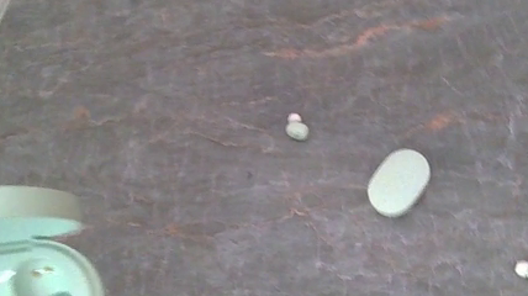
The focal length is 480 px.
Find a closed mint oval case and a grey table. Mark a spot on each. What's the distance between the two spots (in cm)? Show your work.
Closed mint oval case: at (400, 181), depth ~ 40.4 cm
Grey table: at (202, 57), depth ~ 50.8 cm
Difference across the image ~ 22.9 cm
Depth difference = 50.8 - 40.4 = 10.4 cm
Total distance = sqrt(difference across the image**2 + depth difference**2) = sqrt(22.9**2 + 10.4**2) = 25.2 cm
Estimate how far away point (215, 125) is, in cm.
48.7
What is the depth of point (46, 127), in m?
0.540
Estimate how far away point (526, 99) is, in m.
0.417
